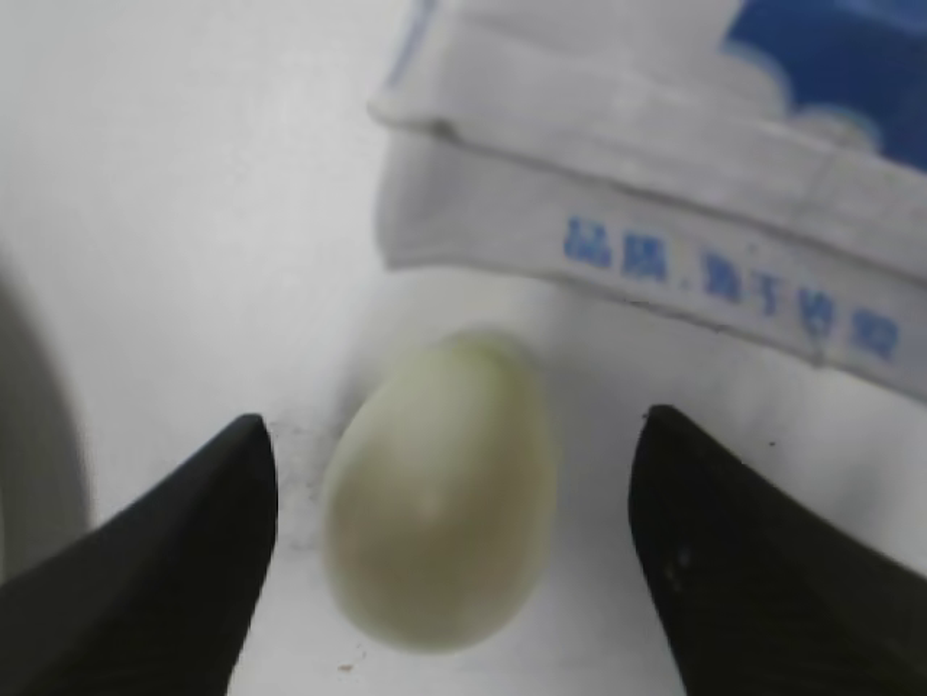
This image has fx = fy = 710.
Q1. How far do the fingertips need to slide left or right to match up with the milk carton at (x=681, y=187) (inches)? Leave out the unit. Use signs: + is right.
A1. +1.7

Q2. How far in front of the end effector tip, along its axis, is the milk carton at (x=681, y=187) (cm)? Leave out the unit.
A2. 3.7

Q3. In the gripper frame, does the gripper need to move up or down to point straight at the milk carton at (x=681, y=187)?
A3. up

